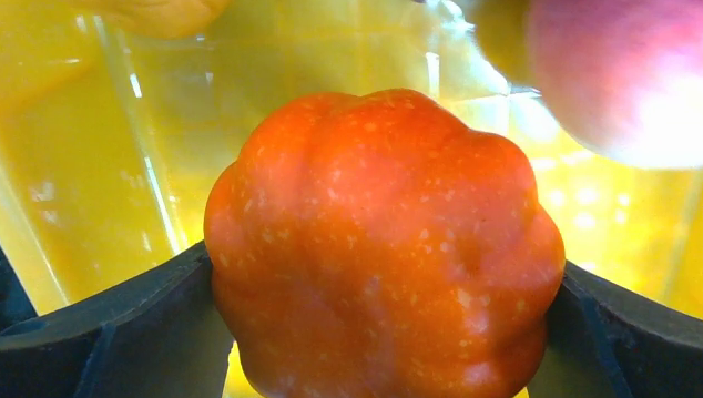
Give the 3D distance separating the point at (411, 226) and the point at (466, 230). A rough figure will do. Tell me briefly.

Approximately 10 millimeters.

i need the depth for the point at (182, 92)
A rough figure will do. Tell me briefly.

About 168 millimeters.

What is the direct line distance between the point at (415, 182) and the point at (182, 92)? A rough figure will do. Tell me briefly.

Just about 113 millimeters.

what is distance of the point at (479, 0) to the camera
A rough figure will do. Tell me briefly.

About 154 millimeters from the camera.

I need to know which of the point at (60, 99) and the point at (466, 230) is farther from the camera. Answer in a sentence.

The farther one is the point at (60, 99).

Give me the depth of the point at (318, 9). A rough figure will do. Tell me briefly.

Roughly 156 millimeters.

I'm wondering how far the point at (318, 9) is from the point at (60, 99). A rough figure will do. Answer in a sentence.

It's about 81 millimeters.

